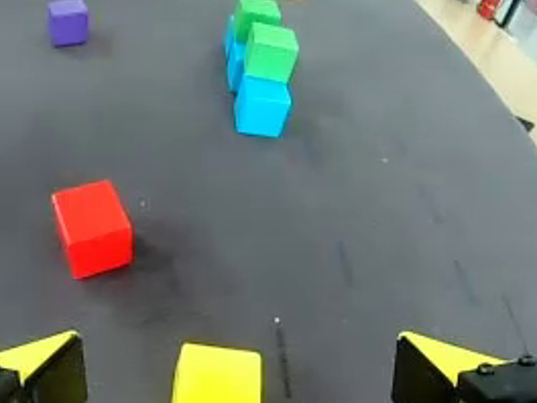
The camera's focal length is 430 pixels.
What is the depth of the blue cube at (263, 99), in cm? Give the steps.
True span ≈ 3.8 cm
Edges: (258, 136), (267, 79)
Apparent span = √((267 - 258)² + (136 - 79)²) = 58 px
Distance from the camera = focal length · true span / apparent span = 430 · 3.8 / 58 = 28.2 cm
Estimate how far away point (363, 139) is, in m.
0.32
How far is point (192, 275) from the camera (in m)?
0.20
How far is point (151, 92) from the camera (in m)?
0.30
